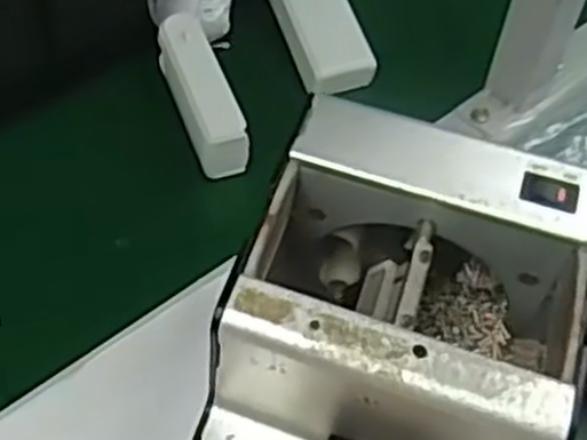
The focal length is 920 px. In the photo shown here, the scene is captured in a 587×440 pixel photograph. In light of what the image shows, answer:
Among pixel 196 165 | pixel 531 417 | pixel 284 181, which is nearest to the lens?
pixel 531 417

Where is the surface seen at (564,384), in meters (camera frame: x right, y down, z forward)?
(0.090, 0.055, 0.324)

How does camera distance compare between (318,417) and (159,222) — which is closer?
(318,417)

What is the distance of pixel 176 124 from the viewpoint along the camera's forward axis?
586 mm

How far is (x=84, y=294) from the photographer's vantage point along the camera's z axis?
514 mm

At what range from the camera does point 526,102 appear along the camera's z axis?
0.598 meters

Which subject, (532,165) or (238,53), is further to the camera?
(238,53)

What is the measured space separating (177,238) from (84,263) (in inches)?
2.26

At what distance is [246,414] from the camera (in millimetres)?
374

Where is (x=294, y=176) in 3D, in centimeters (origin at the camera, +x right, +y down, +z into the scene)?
(0.0, -1.8, 37.4)

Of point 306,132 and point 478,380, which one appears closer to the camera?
point 478,380

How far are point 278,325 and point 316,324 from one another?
0.013 metres

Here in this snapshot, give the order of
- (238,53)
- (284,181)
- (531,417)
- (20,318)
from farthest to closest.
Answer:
(238,53) → (20,318) → (284,181) → (531,417)

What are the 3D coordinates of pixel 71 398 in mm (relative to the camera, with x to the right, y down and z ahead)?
(-110, 89, 450)

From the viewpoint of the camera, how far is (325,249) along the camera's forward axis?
0.446m

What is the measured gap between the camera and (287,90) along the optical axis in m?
0.622

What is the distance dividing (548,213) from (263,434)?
0.140 metres

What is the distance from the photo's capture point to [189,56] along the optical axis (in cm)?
56.4

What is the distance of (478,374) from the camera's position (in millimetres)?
323

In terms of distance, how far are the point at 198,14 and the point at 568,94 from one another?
24.2cm

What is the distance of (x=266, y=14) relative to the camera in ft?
2.109

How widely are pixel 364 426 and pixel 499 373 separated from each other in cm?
6.9

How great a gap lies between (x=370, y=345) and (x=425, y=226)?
7.2 centimetres
